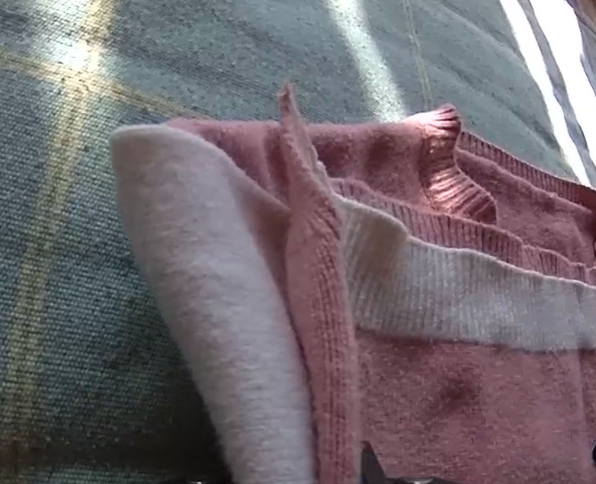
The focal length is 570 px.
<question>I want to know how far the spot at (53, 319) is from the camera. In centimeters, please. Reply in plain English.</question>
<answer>The spot at (53, 319) appears at a camera distance of 13.5 cm.</answer>
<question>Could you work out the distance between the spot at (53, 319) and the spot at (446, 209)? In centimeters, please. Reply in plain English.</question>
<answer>The distance of the spot at (53, 319) from the spot at (446, 209) is about 16.2 cm.</answer>
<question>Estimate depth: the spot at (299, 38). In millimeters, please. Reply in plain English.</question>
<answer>The spot at (299, 38) is at a depth of 228 mm.</answer>
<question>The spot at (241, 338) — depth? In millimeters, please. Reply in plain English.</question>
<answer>In camera coordinates, the spot at (241, 338) has a depth of 112 mm.</answer>
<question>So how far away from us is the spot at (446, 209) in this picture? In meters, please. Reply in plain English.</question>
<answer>The estimated depth of the spot at (446, 209) from the camera is 0.234 m.</answer>
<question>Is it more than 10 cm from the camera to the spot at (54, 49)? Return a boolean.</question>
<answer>true</answer>
